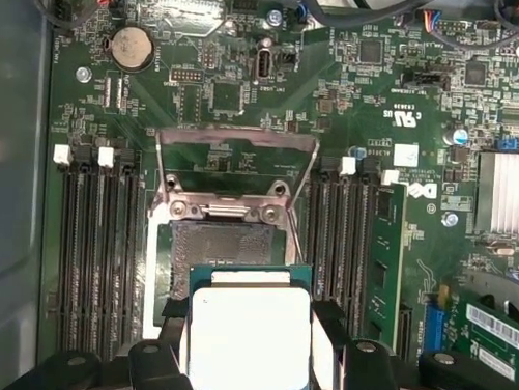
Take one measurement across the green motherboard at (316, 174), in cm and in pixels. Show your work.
Physical size ≈ 22.9 cm
Opposite edges: (47, 174), (479, 175)
Apparent size = sqrt((479 - 47)^2 + (175 - 174)^2) = 432 px
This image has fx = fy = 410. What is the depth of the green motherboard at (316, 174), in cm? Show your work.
Distance = focal length * physical size / apparent size = 410 * 22.9 / 432 = 21.7 cm
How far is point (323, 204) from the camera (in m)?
0.21
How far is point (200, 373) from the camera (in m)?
0.14
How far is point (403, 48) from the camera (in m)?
0.22
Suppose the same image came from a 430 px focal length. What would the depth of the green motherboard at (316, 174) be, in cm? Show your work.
Distance = focal length * physical size / apparent size = 430 * 22.9 / 432 = 22.8 cm
